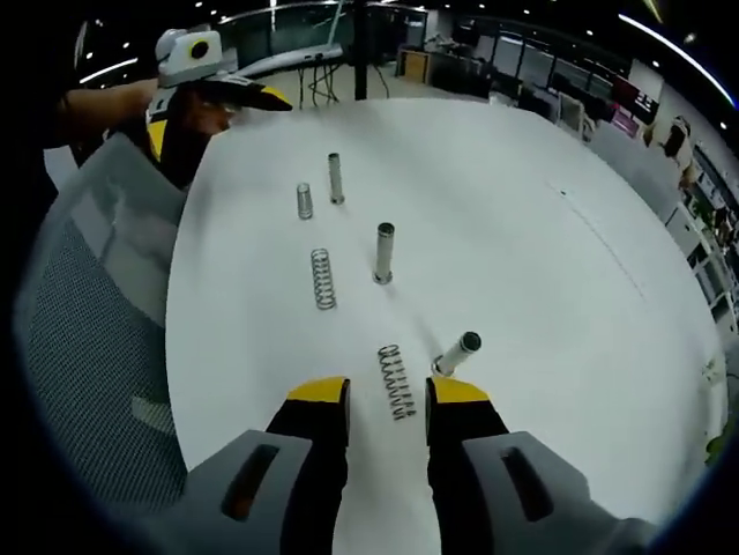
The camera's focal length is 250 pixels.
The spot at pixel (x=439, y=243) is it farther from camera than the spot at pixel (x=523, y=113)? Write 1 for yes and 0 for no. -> 0
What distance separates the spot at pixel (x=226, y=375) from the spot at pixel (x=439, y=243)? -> Roughly 0.221 m.
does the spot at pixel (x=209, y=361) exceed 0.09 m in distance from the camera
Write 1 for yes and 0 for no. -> 1
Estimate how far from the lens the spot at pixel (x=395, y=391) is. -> Close to 0.152 m.
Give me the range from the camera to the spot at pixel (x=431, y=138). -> 0.388 m, roughly.
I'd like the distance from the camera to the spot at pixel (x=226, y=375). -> Its depth is about 0.148 m.
